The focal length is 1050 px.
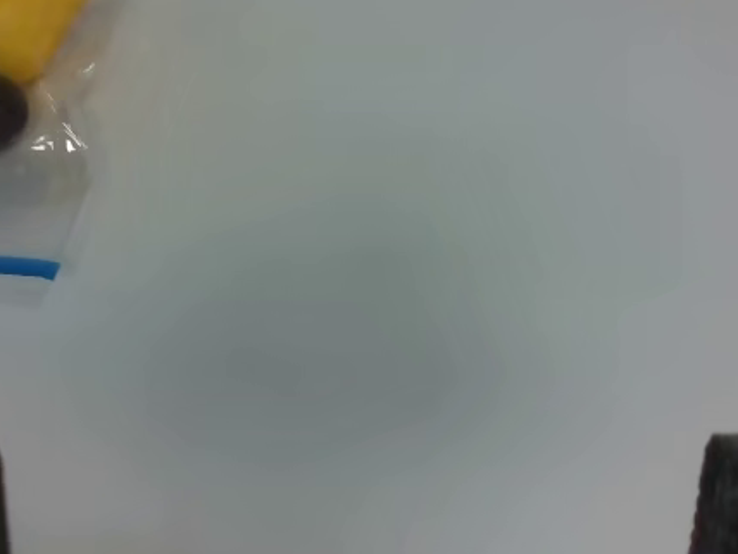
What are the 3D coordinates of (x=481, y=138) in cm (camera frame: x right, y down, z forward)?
(5.6, -6.9, 52.4)

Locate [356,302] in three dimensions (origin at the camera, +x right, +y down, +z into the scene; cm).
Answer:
(-0.6, 1.1, 46.3)

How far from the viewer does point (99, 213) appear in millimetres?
492

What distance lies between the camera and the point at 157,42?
56.4cm

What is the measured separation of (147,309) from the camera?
460 mm

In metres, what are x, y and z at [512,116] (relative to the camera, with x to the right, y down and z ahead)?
(0.073, -0.081, 0.534)

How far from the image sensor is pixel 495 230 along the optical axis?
488mm

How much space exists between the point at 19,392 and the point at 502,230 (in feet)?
0.738

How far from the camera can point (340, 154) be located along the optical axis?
1.693 feet

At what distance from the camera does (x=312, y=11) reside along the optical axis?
583 mm

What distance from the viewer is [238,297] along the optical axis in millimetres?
464

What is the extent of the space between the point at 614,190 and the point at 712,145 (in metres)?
0.059

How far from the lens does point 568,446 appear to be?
1.397 ft

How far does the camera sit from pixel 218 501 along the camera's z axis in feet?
1.338

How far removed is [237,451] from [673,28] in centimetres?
33.7

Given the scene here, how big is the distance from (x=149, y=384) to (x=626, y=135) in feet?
0.863

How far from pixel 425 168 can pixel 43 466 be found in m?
0.224

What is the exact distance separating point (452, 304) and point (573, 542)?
11.3 centimetres

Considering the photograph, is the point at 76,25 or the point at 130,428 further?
the point at 76,25

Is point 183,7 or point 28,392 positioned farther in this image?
point 183,7

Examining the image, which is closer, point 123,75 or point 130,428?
point 130,428
